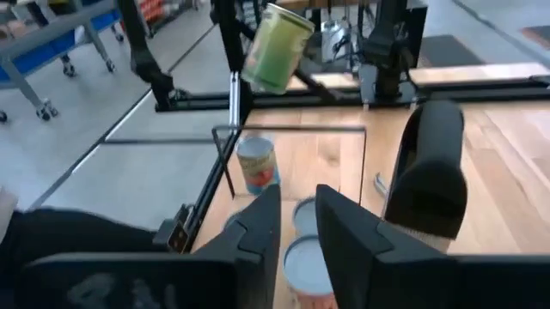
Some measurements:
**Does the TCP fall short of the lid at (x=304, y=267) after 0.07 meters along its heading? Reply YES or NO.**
YES.

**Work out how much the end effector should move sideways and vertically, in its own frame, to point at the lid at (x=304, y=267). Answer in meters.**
0.019 meters right, then 0.145 meters down.

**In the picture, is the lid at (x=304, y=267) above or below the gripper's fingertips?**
Below.

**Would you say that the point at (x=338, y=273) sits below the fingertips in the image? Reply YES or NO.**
YES.

